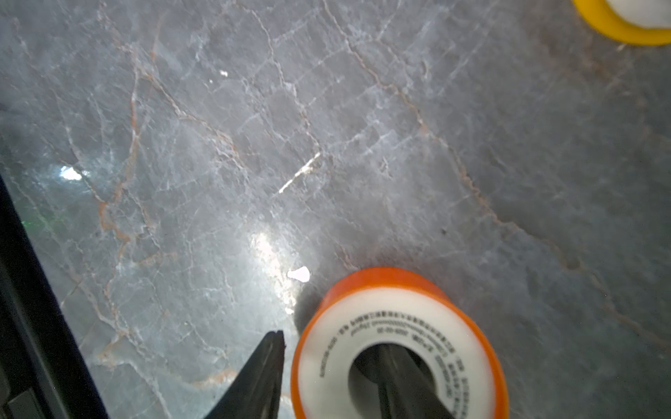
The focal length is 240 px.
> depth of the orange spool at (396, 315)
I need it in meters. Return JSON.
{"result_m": 0.081}
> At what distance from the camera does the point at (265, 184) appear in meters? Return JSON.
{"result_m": 0.112}
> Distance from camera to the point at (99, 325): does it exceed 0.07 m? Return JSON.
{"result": true}
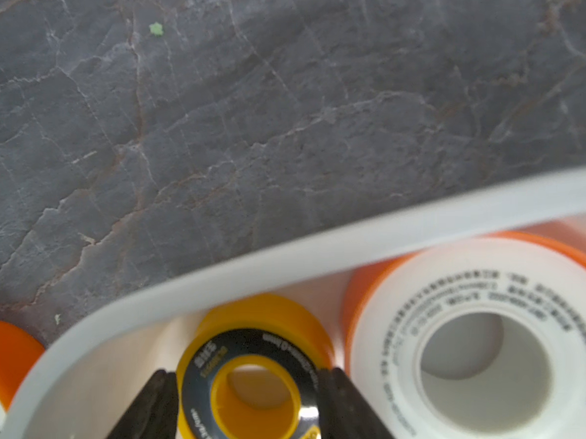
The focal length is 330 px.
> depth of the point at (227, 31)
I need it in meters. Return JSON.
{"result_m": 0.111}
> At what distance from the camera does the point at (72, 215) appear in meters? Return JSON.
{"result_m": 0.122}
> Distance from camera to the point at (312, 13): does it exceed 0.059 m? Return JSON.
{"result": true}
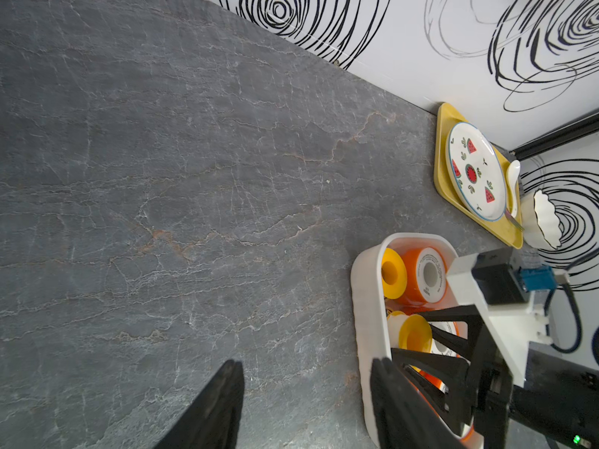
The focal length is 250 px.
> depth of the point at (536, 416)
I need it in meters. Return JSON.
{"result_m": 0.183}
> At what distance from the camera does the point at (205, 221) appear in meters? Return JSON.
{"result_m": 0.259}
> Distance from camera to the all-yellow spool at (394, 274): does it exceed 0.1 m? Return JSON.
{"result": true}
